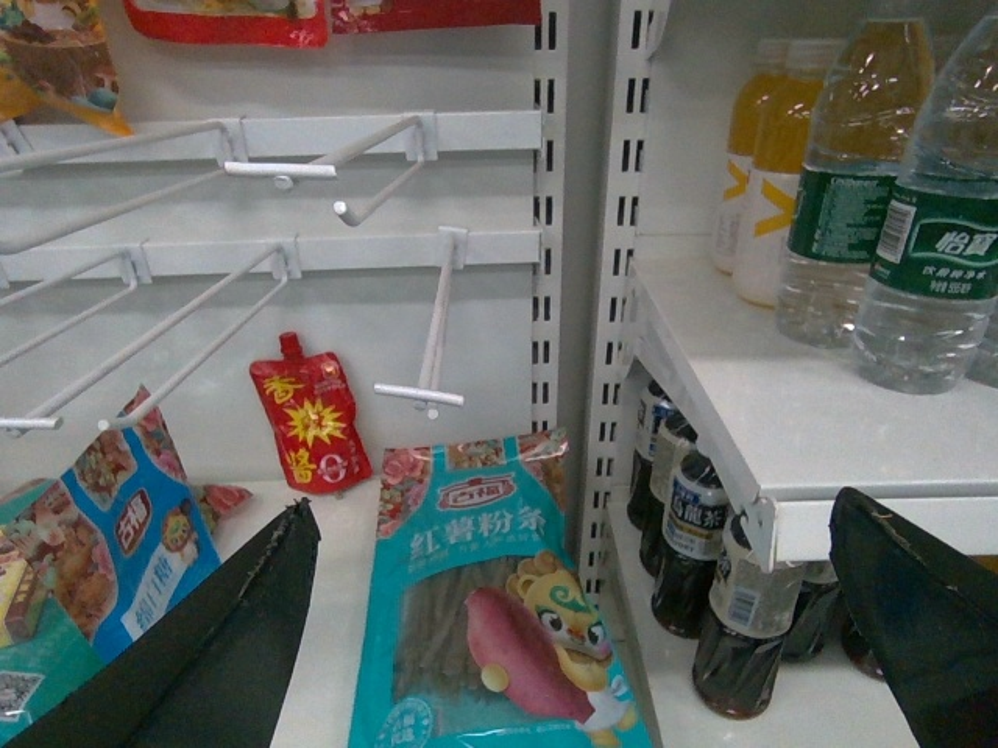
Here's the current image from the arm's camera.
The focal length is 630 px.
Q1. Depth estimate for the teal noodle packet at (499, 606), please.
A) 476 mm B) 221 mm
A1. A

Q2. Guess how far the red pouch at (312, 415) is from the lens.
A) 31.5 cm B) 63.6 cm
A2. B

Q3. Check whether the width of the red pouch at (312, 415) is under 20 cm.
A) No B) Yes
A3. B

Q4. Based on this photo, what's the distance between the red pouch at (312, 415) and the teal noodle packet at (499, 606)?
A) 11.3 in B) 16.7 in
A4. A

